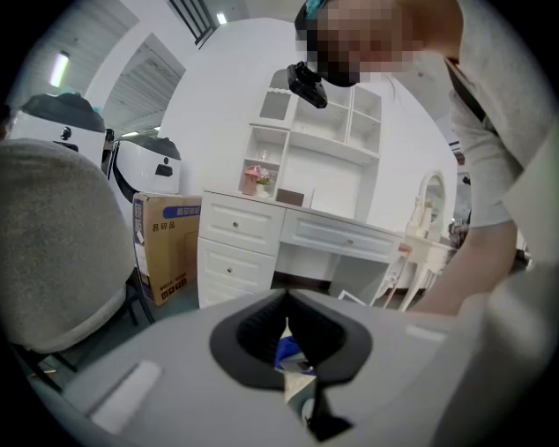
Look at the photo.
**Question:** Report the depth value at the point at (389, 188). Tell me briefly.
**Answer:** The point at (389, 188) sits about 41.9 inches away.

**Question:** Estimate the camera's range to the point at (235, 123). Tell me briefly.
**Answer:** Depth: 42.0 inches.

**Question:** What distance is there between the point at (389, 188) and the point at (331, 180)? Tell me briefly.
**Answer:** Somewhere around 24.7 inches.

**Question:** Tell me the distance from the viewpoint to the point at (331, 200). Tell me briefly.
**Answer:** I'd estimate 43.8 inches.

